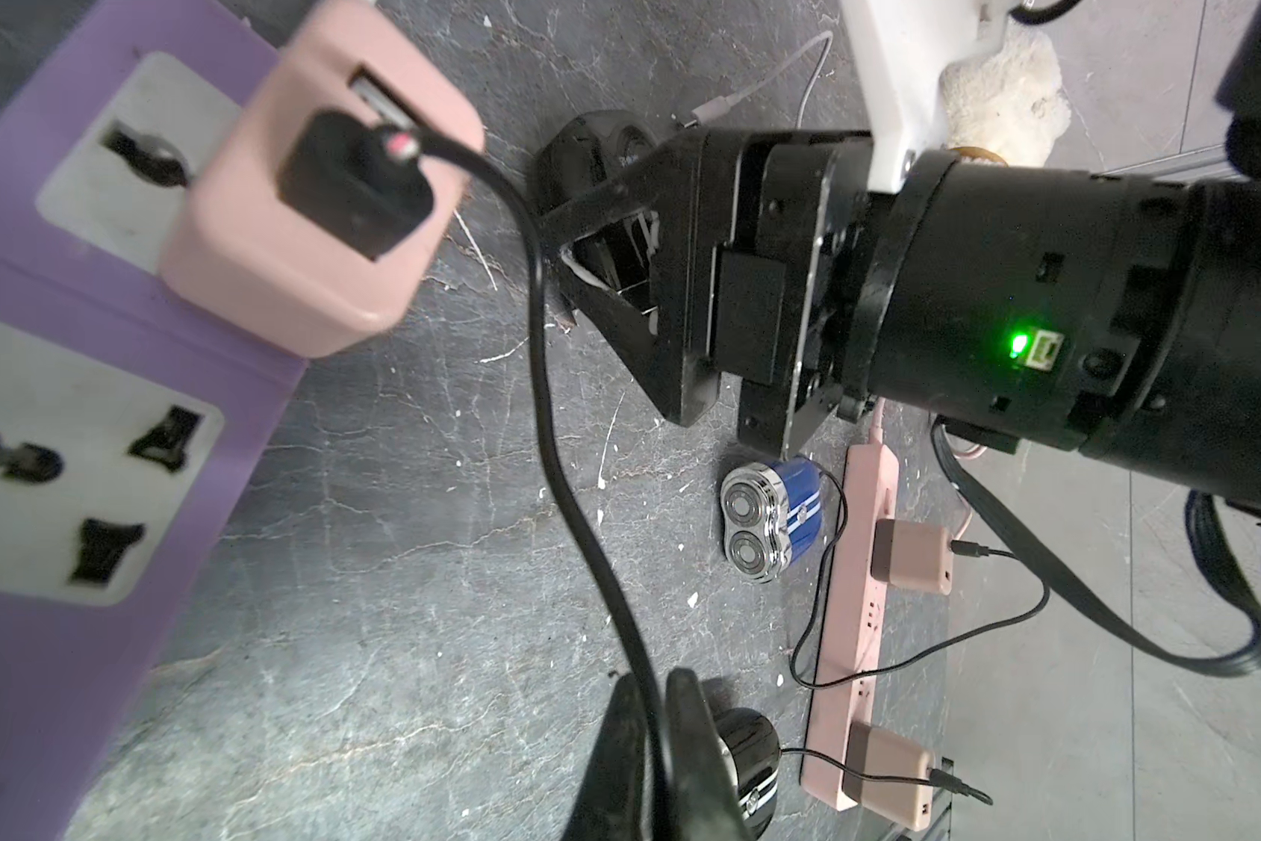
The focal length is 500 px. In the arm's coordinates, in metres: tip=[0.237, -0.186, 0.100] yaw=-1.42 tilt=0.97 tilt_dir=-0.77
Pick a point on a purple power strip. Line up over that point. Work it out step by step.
Purple power strip: pixel (95, 476)
Where the gripper would land: (438, 613)
Error right in the picture ≈ -0.071 m
Error up in the picture ≈ 0.042 m
Picture right, in the arm's axes = (cos(yaw), sin(yaw)) = (cos(-1.42), sin(-1.42)) = (0.150, -0.989)
Picture up, in the arm's axes = (-sin(yaw), cos(yaw)) = (0.989, 0.150)
Move = error right · picture right + error up · picture up = -0.071 · (0.150, -0.989) + 0.042 · (0.989, 0.150) = (0.031, 0.077) m
New position = tip + move = (0.237, -0.186) + (0.031, 0.077) = (0.268, -0.109) m
Length of the move = √(0.031² + 0.077²) = 0.083 m
Lined up before the move (within 0.02 m)? 0.083 ≥ 0.02, so no
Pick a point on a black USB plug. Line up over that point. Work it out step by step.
Black USB plug: pixel (352, 188)
Where the gripper would land: (438, 613)
Error right in the picture ≈ -0.055 m
Error up in the picture ≈ 0.072 m
Picture right, in the arm's axes = (cos(yaw), sin(yaw)) = (cos(-1.42), sin(-1.42)) = (0.150, -0.989)
Picture up, in the arm's axes = (-sin(yaw), cos(yaw)) = (0.989, 0.150)
Move = error right · picture right + error up · picture up = -0.055 · (0.150, -0.989) + 0.072 · (0.989, 0.150) = (0.063, 0.065) m
New position = tip + move = (0.237, -0.186) + (0.063, 0.065) = (0.300, -0.121) m
Length of the move = √(0.063² + 0.065²) = 0.091 m
Lined up before the move (within 0.02 m)? 0.091 ≥ 0.02, so no
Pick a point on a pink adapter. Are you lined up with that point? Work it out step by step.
Pink adapter: pixel (314, 252)
Where the gripper would land: (438, 613)
Error right in the picture ≈ -0.054 m
Error up in the picture ≈ 0.070 m
Picture right, in the arm's axes = (cos(yaw), sin(yaw)) = (cos(-1.42), sin(-1.42)) = (0.150, -0.989)
Picture up, in the arm's axes = (-sin(yaw), cos(yaw)) = (0.989, 0.150)
Move = error right · picture right + error up · picture up = -0.054 · (0.150, -0.989) + 0.070 · (0.989, 0.150) = (0.061, 0.064) m
New position = tip + move = (0.237, -0.186) + (0.061, 0.064) = (0.298, -0.122) m
Length of the move = √(0.061² + 0.064²) = 0.088 m
Lined up (within 0.02 m)? 0.088 ≥ 0.02, so no
